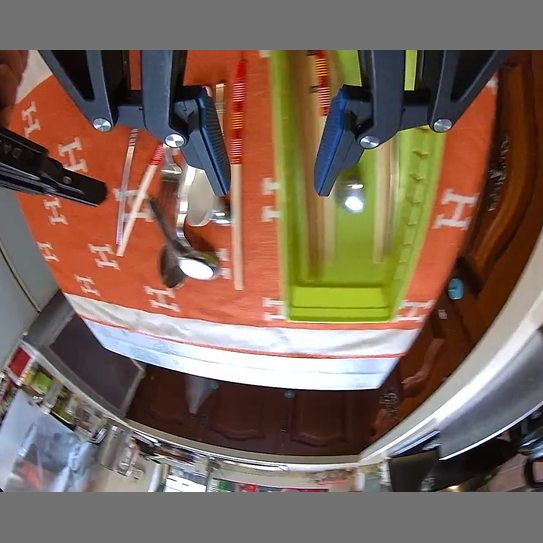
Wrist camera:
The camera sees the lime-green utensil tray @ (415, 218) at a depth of 181 mm.
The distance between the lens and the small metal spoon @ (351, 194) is 198 mm.
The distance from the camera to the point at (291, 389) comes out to 1070 mm.
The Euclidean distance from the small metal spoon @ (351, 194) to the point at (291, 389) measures 1066 mm.
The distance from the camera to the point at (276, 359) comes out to 404 mm.
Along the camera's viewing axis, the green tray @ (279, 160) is 155 mm out.
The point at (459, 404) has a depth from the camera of 300 mm.
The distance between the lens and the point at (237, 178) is 210 mm.
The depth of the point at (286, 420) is 952 mm.
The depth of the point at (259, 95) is 163 mm.
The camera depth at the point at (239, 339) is 374 mm.
